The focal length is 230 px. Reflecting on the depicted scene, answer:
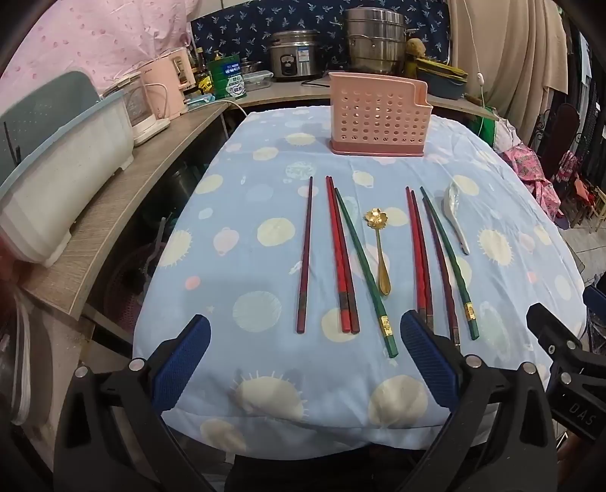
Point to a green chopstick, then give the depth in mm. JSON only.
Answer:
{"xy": [368, 272], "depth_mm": 233}

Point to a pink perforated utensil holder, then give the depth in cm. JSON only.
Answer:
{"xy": [379, 117], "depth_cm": 33.7}

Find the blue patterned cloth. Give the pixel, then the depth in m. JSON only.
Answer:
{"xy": [265, 379], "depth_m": 0.174}

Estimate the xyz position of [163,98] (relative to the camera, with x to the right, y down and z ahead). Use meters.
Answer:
(-0.453, -0.472, 0.538)

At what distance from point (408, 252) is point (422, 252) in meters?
0.017

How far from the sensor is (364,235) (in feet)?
0.888

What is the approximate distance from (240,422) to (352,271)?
0.185m

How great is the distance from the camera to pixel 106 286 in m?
0.465

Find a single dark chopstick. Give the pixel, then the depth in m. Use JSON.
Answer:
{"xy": [305, 257], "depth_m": 0.255}

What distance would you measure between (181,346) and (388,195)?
12.32 inches

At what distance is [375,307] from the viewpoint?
210mm

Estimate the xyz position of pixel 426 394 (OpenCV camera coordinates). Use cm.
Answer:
(10.5, 12.8, 14.9)

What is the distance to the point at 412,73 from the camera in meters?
0.799

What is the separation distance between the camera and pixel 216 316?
0.712ft

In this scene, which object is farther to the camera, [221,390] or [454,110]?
[454,110]

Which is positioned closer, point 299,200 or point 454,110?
point 299,200

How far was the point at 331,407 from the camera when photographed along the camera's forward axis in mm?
155

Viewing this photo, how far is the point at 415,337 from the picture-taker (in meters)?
0.093

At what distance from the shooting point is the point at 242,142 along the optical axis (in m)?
0.457

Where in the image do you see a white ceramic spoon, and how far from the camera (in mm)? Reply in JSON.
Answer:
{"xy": [456, 216], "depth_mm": 280}

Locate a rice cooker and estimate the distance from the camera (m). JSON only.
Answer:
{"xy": [294, 57], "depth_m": 0.767}

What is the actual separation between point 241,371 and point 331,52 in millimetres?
1433

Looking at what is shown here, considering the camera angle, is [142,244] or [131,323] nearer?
[131,323]
